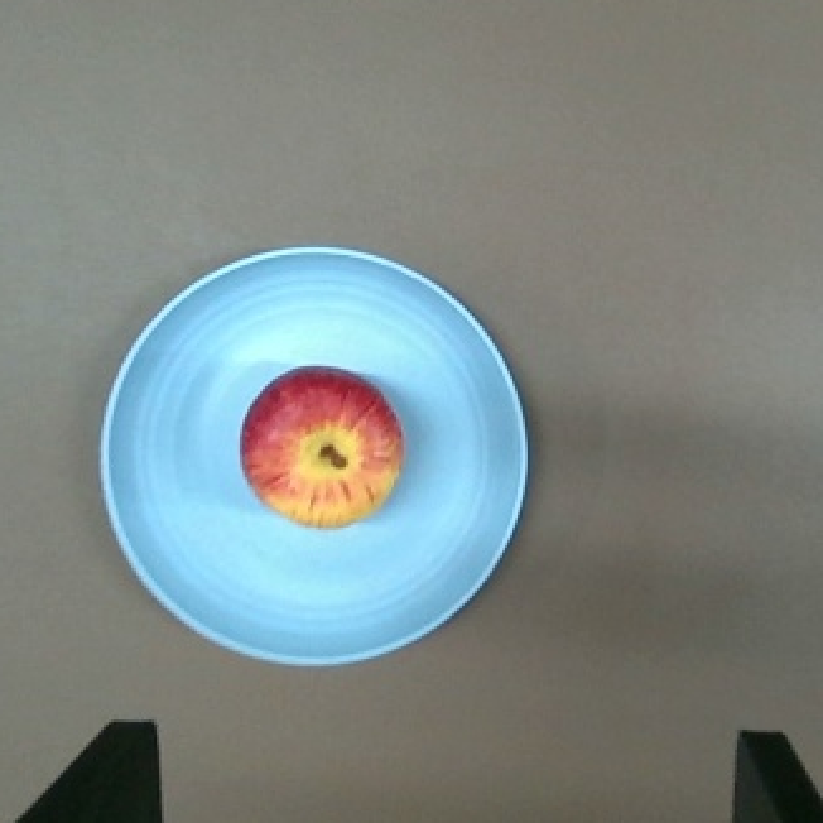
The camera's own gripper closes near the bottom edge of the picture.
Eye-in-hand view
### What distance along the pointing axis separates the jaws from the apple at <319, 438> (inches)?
Roughly 10.2 inches.

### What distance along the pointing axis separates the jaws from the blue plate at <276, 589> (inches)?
Roughly 12.3 inches.

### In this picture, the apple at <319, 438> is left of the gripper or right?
Left.

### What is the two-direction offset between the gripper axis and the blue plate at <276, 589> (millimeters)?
105 millimeters left and 50 millimeters down.

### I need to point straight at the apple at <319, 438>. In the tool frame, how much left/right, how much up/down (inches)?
2.8 inches left and 1.2 inches up.

